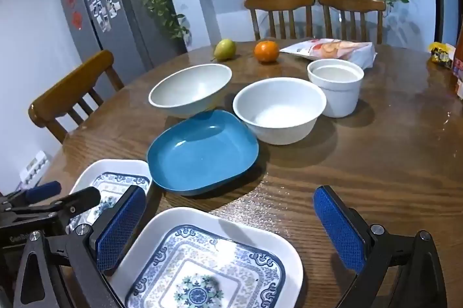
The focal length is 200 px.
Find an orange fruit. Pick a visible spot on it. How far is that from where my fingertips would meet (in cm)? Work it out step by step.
Where the fingertips would meet: at (232, 183), depth ≈ 12.9 cm
Orange fruit: at (267, 50), depth ≈ 43.0 cm
Forward = object depth − fingertip depth = 43.0 − 12.9 = 30.1 cm
Right of the fingertips ≈ 8.3 cm
Down from the fingertips ≈ -21.5 cm
Straight-line distance = √(forward² + right² + down²) = √(30.1² + 8.3² + (-21.5)²) = 37.9 cm
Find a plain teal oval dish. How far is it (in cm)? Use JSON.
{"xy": [209, 149], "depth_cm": 25.9}
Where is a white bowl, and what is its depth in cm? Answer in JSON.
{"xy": [281, 110], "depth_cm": 28.4}
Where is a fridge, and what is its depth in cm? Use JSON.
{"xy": [106, 12], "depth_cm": 98.1}
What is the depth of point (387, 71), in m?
0.332
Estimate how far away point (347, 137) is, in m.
0.225
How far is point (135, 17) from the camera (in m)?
1.027
